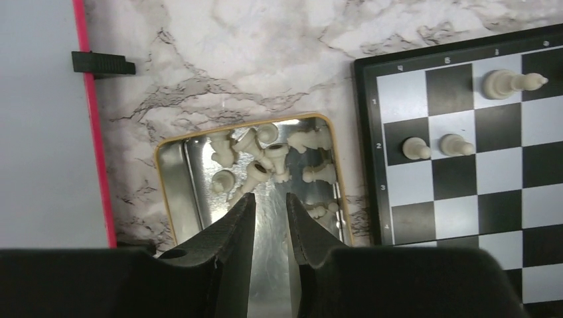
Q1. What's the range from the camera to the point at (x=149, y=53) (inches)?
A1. 8.6 inches

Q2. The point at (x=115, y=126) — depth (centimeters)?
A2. 23.2 centimeters

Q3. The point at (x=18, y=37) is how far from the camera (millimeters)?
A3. 170 millimeters

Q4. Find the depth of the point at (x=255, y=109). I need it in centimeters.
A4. 22.4 centimeters

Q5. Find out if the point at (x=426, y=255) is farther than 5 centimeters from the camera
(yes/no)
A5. No

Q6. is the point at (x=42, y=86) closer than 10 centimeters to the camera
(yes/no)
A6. No

